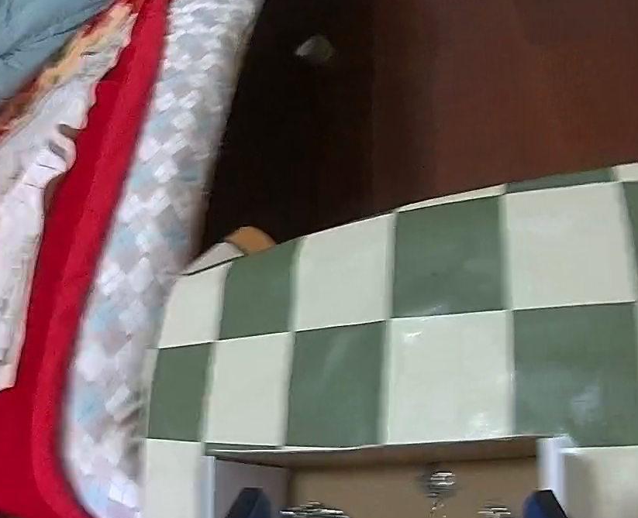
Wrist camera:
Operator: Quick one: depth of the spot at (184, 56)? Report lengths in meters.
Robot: 0.667 meters
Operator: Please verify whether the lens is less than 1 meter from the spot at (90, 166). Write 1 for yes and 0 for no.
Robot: 1
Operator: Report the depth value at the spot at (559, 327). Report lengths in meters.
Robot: 0.238 meters
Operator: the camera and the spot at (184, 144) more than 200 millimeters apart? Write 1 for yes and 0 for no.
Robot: 1
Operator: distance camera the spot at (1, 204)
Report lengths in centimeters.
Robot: 82.4 centimeters
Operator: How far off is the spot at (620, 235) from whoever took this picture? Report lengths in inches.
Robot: 9.4 inches
